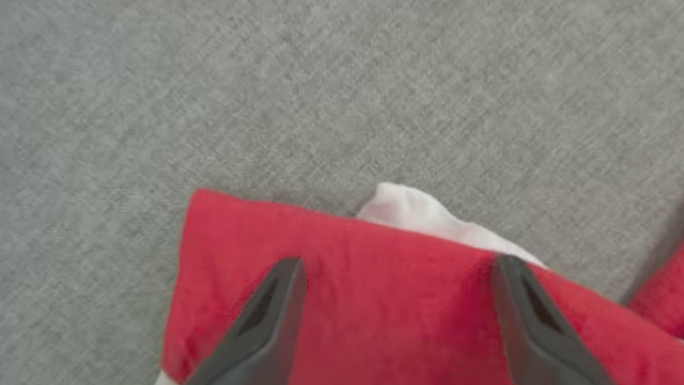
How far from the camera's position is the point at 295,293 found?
9.4 centimetres

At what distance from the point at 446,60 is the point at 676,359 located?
87 mm

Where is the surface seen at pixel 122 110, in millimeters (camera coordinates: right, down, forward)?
(-54, -20, 124)

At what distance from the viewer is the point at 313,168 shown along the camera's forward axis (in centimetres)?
12.0

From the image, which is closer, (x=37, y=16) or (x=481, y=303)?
(x=481, y=303)

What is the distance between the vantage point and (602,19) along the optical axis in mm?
114

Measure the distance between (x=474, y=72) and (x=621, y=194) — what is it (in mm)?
48

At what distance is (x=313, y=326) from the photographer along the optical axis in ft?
0.37

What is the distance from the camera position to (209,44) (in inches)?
4.81

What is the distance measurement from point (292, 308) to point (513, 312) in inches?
1.66

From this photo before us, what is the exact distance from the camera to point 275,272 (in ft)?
0.32

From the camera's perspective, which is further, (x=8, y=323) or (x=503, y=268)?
(x=8, y=323)

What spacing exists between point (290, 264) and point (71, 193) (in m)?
0.06

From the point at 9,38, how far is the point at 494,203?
0.421ft

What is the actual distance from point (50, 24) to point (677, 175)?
0.530ft

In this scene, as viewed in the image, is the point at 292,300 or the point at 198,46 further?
the point at 198,46

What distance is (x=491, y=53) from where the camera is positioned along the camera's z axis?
0.12 meters

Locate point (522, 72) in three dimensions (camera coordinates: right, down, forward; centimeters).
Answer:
(4.4, -2.9, 11.6)

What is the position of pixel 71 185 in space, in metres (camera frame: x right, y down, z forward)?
(-0.068, -0.001, 0.125)

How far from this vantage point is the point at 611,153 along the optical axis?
11.4 cm

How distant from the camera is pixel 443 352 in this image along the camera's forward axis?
108 mm
